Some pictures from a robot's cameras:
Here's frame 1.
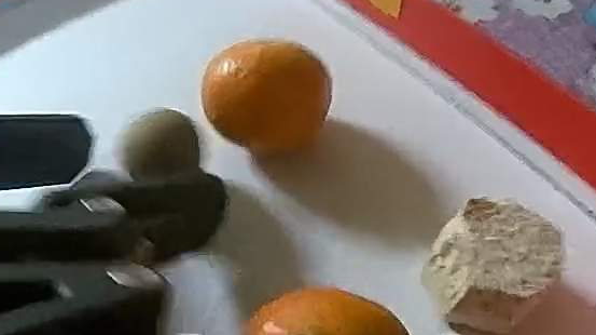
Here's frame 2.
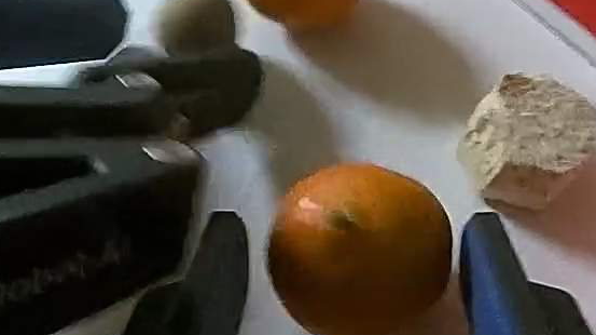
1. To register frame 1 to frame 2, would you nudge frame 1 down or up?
Up.
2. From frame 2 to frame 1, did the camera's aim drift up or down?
Up.
